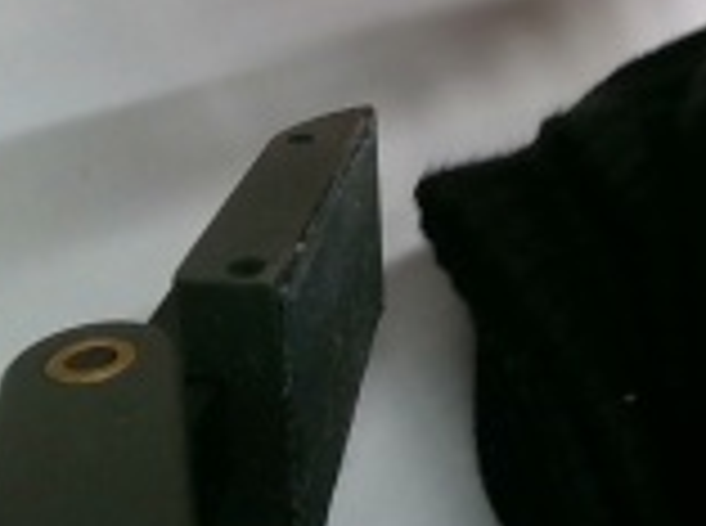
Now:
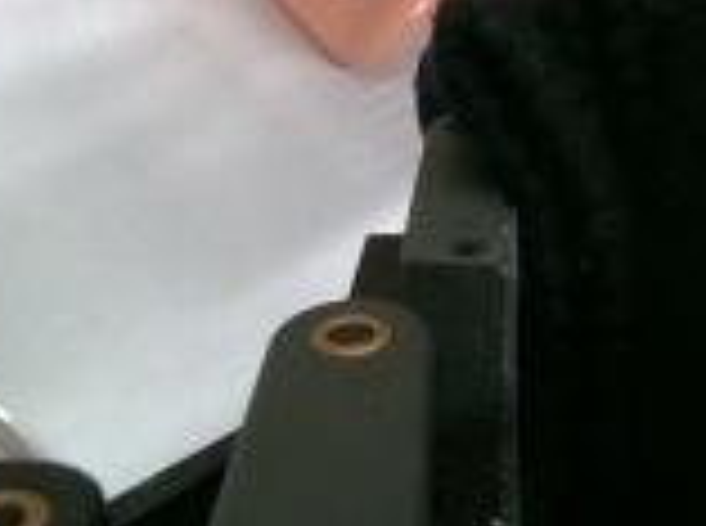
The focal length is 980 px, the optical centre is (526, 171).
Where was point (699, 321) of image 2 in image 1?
moved
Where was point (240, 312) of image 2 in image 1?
out of view
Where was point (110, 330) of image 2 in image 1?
out of view
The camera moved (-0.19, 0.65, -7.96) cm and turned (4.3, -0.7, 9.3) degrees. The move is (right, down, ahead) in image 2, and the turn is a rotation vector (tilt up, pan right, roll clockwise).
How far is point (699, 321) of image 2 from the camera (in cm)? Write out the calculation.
Same point in image 1: it moved, so can't triangulate
Estimated depth ≈ 8.6 cm
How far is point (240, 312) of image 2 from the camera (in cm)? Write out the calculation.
Same point in image 1: out of view, so can't triangulate
Estimated depth ≈ 17.6 cm
